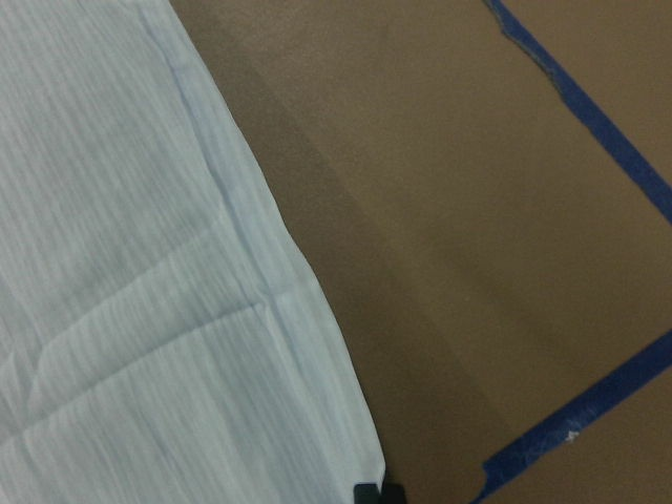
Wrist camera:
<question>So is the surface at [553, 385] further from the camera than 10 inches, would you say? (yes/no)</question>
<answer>No.</answer>
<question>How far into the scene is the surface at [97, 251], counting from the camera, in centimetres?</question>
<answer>20.9 centimetres.</answer>
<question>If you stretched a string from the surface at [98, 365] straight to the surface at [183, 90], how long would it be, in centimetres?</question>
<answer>12.7 centimetres.</answer>
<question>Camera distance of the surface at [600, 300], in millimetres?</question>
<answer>186 millimetres.</answer>
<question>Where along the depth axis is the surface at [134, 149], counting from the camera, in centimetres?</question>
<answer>22.1 centimetres.</answer>
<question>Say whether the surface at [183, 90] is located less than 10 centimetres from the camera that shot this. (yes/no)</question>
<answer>No.</answer>
